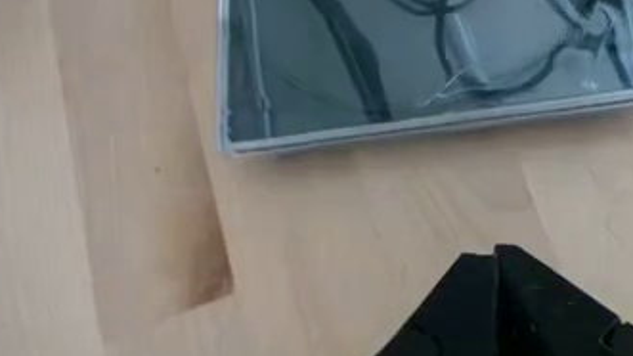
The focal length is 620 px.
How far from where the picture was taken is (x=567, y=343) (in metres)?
0.07

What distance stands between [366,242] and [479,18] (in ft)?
0.25

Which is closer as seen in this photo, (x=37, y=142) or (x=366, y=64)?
(x=366, y=64)

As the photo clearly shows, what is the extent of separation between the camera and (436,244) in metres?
0.18

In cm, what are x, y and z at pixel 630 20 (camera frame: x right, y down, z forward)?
(9.1, -4.6, 16.7)

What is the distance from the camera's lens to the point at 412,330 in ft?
0.24

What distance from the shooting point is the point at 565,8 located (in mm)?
173

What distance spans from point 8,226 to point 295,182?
10.3 centimetres

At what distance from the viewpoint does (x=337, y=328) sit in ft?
0.60

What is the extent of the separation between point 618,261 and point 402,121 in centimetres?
7.3

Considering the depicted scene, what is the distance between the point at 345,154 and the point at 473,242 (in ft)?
0.16

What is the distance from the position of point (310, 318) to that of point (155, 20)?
0.401 feet

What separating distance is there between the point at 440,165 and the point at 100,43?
5.32 inches

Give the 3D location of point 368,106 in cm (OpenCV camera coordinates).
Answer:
(1.6, -2.2, 18.8)

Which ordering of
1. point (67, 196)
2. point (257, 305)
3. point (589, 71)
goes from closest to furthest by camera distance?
point (589, 71) < point (257, 305) < point (67, 196)

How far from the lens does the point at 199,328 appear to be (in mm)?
199

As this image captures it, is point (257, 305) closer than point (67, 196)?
Yes

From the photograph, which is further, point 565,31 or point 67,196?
point 67,196

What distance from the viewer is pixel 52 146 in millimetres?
237

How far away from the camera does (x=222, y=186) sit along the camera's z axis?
0.21 meters

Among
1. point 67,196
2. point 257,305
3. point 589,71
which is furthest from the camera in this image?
point 67,196

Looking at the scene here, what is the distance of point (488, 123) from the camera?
17.8cm

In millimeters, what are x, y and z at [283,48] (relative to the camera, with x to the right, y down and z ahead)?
(-9, -41, 202)
